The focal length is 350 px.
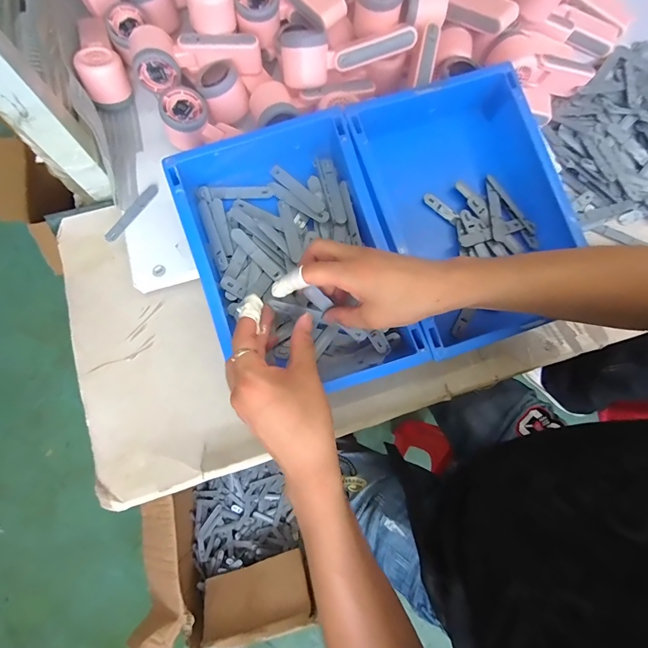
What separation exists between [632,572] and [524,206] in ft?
1.265

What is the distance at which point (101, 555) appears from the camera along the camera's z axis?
94.6 centimetres

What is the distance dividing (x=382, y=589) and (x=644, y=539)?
0.192 meters

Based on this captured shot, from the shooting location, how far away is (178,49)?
1.496ft

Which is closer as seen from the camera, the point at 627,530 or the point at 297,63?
the point at 627,530

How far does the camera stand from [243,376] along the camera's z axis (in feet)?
0.923

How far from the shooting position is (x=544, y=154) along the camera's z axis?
1.367 feet

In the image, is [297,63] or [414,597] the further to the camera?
[414,597]

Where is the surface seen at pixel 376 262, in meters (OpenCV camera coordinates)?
(0.047, -0.055, 0.316)

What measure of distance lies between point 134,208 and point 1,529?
1.125m

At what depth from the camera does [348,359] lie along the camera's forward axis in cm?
41.0

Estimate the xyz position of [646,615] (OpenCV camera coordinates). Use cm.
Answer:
(18.7, 17.0, 20.4)

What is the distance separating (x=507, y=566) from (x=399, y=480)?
0.284 m

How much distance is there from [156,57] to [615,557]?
67.4 centimetres

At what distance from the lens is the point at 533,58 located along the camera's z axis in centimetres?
49.6

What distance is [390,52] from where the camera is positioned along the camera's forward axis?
448 millimetres

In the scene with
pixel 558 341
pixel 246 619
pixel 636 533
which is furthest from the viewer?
pixel 246 619

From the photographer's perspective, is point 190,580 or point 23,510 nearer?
point 190,580

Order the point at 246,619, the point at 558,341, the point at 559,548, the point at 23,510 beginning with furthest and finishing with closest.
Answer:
1. the point at 23,510
2. the point at 246,619
3. the point at 558,341
4. the point at 559,548

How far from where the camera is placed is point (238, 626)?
81.6 centimetres

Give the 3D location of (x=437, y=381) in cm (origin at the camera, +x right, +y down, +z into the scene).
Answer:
(14.6, 7.5, 45.4)

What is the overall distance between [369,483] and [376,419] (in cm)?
22.5

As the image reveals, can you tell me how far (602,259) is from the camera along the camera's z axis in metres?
0.318
